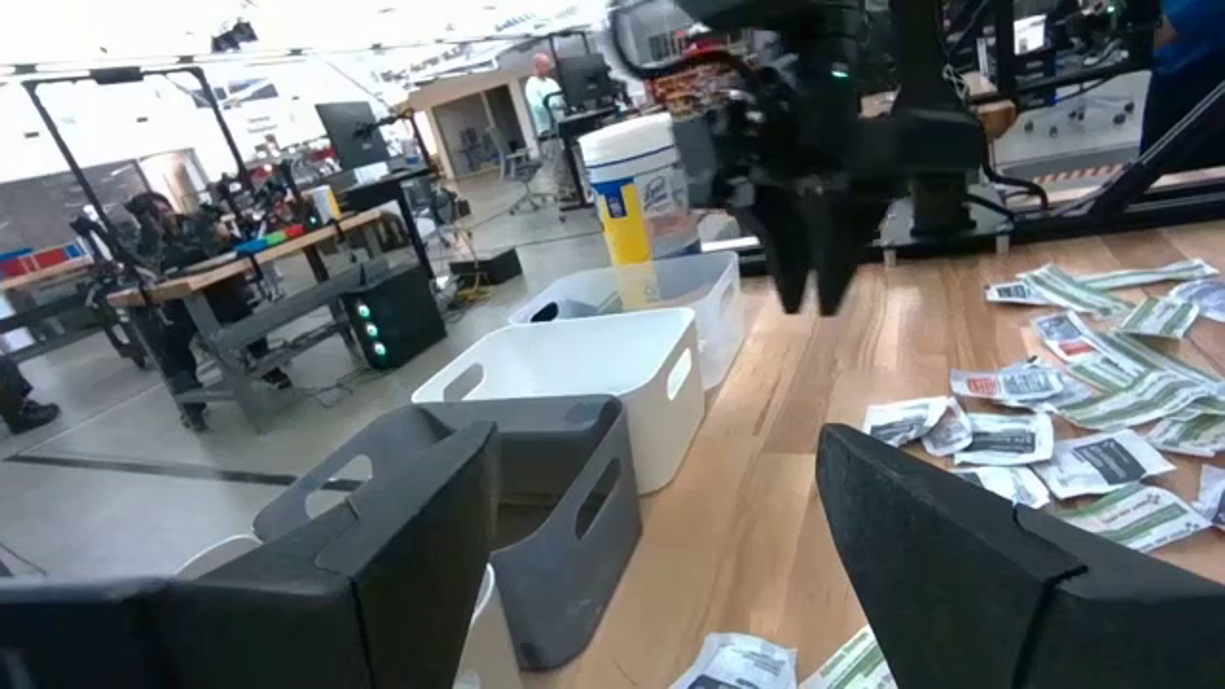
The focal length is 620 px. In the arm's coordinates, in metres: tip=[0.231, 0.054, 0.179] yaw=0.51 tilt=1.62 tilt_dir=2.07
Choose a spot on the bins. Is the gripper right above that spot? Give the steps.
Bins: pixel (573, 414)
Where the gripper would land: below the picture
Gap right in the picture: about -0.061 m
Gap up in the picture: about 0.263 m
Picture right, in the arm's axes = (cos(yaw), sin(yaw)) = (cos(0.51), sin(0.51)) = (0.873, 0.488)
Picture up, in the arm's axes = (-sin(yaw), cos(yaw)) = (-0.488, 0.873)
Move = gap right * picture right + gap up * picture up = -0.061 * (0.873, 0.488) + 0.263 * (-0.488, 0.873) = (-0.182, 0.200) m
Target = tip + move = (0.231, 0.054) + (-0.182, 0.200) = (0.049, 0.254) m
Length of the move = sqrt((-0.182)^2 + 0.200^2) = 0.270 m
Lined up (within 0.02 m)? 0.270 >= 0.02, so no
